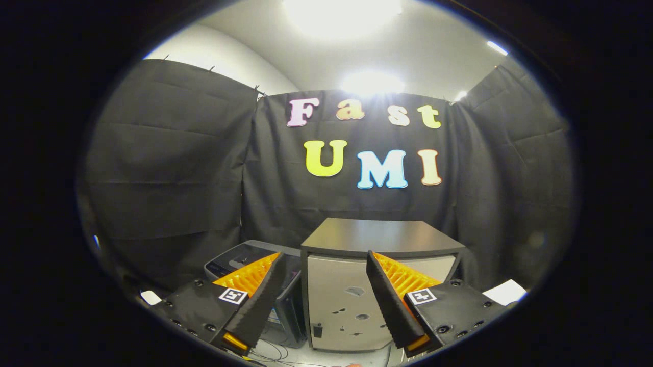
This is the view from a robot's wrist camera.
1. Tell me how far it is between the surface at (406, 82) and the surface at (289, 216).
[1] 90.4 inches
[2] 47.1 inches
1
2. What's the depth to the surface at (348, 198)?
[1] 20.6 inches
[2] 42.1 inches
2
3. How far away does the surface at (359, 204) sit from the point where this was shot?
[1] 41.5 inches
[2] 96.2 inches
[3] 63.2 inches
1
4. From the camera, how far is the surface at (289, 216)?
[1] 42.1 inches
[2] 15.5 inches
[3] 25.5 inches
1
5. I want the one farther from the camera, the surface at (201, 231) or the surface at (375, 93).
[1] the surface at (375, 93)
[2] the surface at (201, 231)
1
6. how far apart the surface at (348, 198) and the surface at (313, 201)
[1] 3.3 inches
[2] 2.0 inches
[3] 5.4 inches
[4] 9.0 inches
4
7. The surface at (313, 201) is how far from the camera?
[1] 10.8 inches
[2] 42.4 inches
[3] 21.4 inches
2
